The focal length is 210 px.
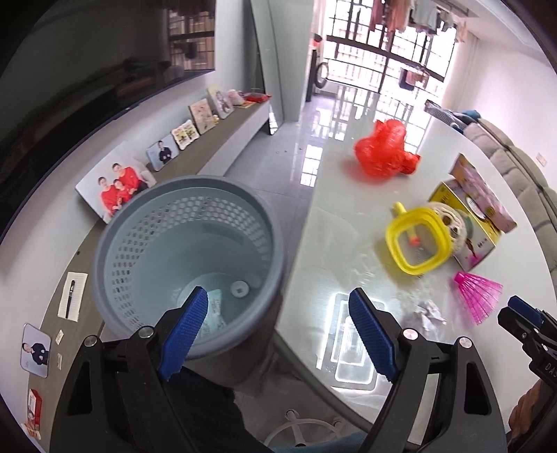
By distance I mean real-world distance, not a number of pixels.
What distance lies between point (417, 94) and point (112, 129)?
13.908 ft

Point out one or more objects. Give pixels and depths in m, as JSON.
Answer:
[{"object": "grey basket", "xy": [115, 223], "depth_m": 0.247}, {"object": "white wrapper", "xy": [218, 310], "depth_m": 0.404}]

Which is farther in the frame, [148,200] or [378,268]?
[148,200]

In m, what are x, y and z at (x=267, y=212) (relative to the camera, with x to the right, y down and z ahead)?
(-0.014, -0.026, 0.270)

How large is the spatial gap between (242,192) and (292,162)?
143.5 cm

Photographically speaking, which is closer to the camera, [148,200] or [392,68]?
[148,200]

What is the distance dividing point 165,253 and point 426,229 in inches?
16.48

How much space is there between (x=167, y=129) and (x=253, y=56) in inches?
50.65

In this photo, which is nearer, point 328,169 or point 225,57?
point 328,169

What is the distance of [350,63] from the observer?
271.4 cm

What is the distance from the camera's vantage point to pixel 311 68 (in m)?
2.273

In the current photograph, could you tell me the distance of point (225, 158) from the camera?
111.3 centimetres

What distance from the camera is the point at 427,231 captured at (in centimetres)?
20.4

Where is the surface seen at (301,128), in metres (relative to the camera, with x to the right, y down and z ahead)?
(0.238, -1.113, 2.081)

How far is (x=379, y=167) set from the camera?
10.89 inches

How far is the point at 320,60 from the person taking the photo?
8.037ft

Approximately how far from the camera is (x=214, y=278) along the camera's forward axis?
0.473 metres

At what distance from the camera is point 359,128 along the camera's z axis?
0.450 meters
